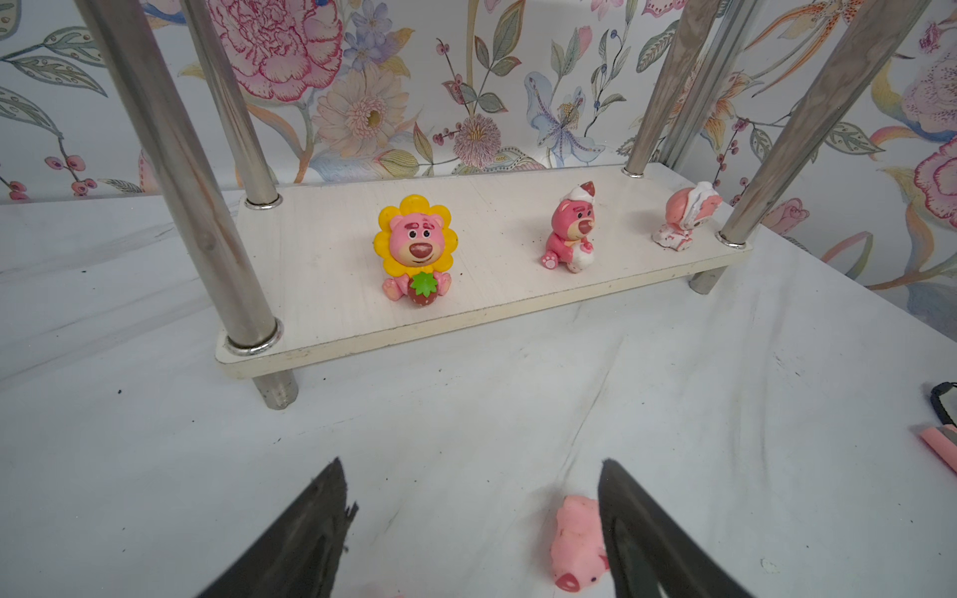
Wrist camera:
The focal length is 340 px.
### If the yellow-maned pink toy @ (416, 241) were knocked directly away from the pig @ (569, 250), would it slide toward the left or right edge of the picture?
left

### Suppose a gust pushed the pig leftward in the camera's view. Would that bring it nearer to the yellow-maned pink toy side to side?
yes

